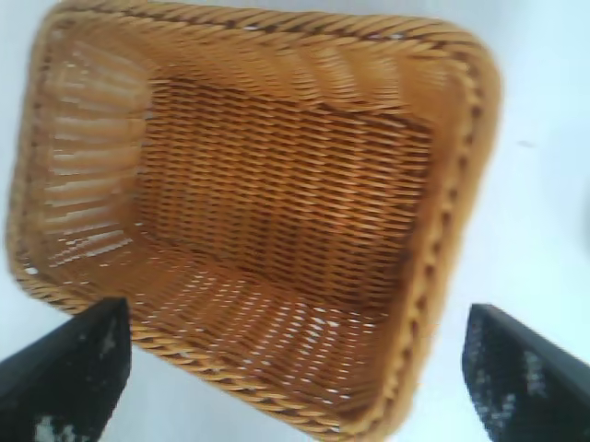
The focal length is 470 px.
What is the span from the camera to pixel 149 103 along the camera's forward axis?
350 mm

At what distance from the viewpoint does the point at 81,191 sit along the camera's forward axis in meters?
0.34

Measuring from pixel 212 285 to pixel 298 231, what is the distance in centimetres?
6.8

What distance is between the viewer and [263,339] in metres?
0.27

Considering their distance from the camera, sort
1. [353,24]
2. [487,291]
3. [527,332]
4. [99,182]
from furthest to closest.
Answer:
[99,182] → [487,291] → [353,24] → [527,332]

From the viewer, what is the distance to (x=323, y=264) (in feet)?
0.99

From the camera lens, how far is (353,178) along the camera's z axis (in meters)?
0.29

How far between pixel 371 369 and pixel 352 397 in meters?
0.02

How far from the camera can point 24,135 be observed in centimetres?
30.3

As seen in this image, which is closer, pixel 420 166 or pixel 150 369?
pixel 420 166

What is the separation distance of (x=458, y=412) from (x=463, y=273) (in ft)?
0.28

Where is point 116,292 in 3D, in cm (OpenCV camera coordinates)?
(-11.6, 5.1, 30.3)

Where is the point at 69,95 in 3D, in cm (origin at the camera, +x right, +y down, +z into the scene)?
(-15.0, -7.8, 31.2)

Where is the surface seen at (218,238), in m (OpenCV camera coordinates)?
(-0.056, 0.018, 0.334)

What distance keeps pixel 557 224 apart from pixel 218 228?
211 mm

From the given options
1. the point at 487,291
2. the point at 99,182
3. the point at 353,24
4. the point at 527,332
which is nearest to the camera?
the point at 527,332

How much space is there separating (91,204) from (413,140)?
0.23m

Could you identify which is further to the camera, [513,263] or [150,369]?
[150,369]

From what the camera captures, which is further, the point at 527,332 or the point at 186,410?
the point at 186,410

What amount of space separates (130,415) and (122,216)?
170 mm

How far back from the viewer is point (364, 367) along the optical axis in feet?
0.79

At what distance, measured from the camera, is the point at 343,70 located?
243mm

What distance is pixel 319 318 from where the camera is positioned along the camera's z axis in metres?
0.29
